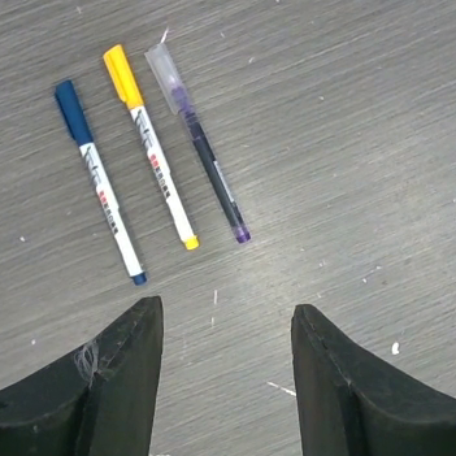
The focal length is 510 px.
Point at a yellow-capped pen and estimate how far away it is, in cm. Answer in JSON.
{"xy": [117, 65], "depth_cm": 32.3}
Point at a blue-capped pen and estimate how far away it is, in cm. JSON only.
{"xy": [65, 91], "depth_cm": 32.5}
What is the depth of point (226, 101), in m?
0.342
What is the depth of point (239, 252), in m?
0.356
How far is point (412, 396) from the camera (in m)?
0.078
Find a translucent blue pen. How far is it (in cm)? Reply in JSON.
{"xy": [164, 68], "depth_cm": 32.9}
